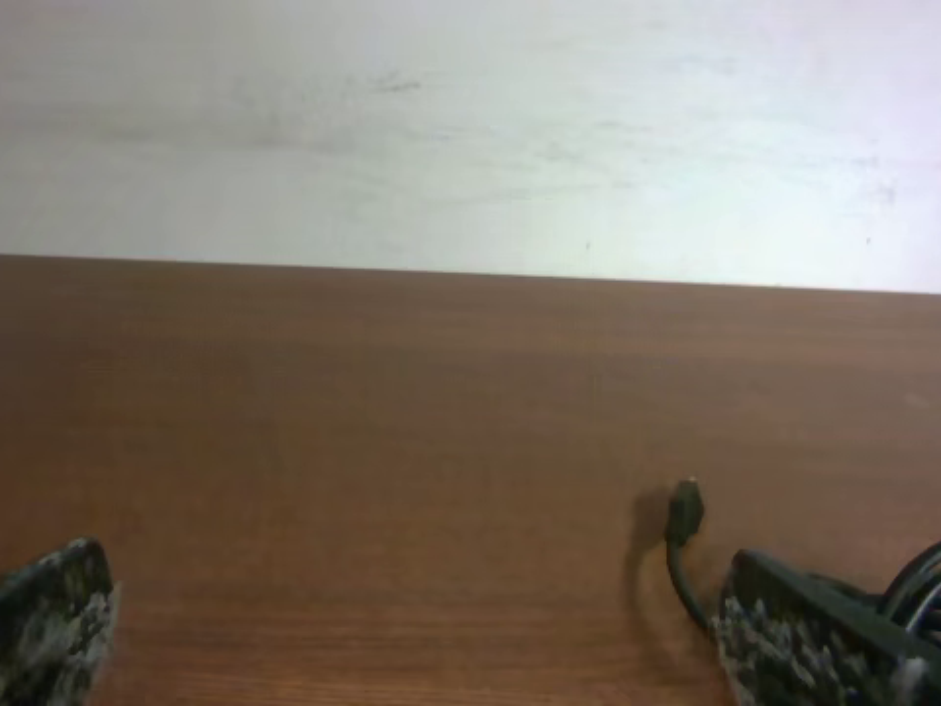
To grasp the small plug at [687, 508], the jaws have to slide right.
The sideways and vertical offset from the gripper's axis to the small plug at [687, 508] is 13.8 cm right and 15.0 cm down.
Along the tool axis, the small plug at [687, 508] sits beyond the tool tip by 19.6 cm.
